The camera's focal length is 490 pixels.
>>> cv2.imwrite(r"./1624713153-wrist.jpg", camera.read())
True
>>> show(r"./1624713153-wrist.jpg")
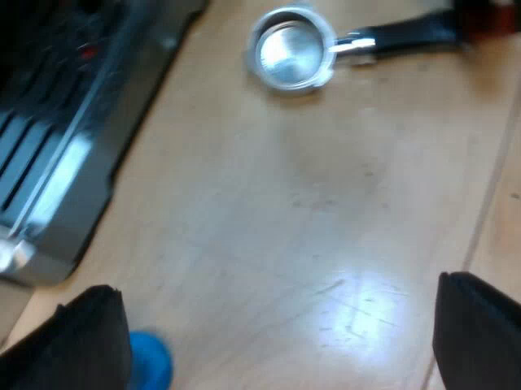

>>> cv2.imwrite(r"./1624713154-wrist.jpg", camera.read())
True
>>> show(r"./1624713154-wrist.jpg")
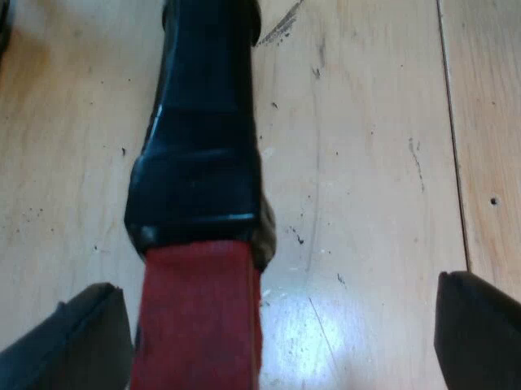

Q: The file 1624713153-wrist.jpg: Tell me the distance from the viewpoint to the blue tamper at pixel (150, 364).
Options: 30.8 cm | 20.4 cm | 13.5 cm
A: 30.8 cm
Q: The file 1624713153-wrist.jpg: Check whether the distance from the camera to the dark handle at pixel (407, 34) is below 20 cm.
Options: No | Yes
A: No
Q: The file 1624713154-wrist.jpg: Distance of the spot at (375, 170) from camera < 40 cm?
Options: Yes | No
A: Yes
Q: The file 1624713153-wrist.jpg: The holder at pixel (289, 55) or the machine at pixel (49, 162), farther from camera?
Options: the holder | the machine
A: the holder
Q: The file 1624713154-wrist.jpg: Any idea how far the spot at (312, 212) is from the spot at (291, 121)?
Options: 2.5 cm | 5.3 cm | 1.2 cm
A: 5.3 cm
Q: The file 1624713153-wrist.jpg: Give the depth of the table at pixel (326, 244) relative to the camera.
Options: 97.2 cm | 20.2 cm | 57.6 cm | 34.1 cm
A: 34.1 cm
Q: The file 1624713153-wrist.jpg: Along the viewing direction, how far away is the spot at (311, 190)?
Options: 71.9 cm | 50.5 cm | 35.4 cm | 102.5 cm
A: 35.4 cm
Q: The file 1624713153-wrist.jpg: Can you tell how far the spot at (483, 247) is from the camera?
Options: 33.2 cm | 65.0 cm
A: 33.2 cm
